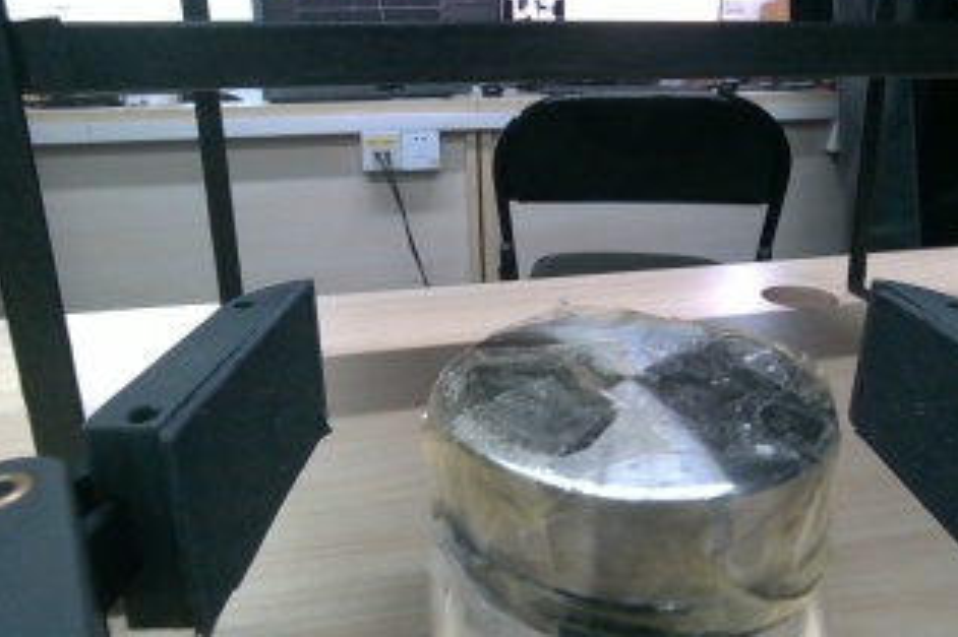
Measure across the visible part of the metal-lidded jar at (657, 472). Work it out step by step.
Physical span ≈ 4.7 cm
Opposite edges: (431, 472), (834, 472)
Apparent span = 834 − 431 = 403 px
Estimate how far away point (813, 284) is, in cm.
50.9
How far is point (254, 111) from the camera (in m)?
1.406
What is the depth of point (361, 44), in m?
0.175
